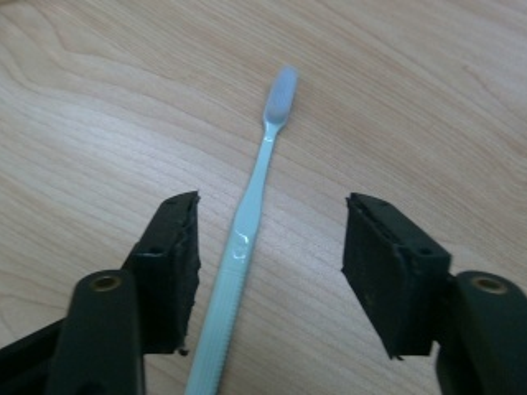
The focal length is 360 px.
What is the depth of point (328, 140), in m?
0.182
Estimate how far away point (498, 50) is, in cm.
20.2
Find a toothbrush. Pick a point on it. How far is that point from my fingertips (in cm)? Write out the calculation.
Where the fingertips would meet: at (269, 218), depth ≈ 11.2 cm
Toothbrush: at (211, 349), depth ≈ 15.0 cm
Forward = object depth − fingertip depth = 15.0 − 11.2 = 3.8 cm
Right of the fingertips ≈ -2.1 cm
Down from the fingertips ≈ 5.7 cm
Total distance = √(forward² + right² + down²) = √(3.8² + (-2.1)² + 5.7²) = 7.2 cm
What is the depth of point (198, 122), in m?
0.181
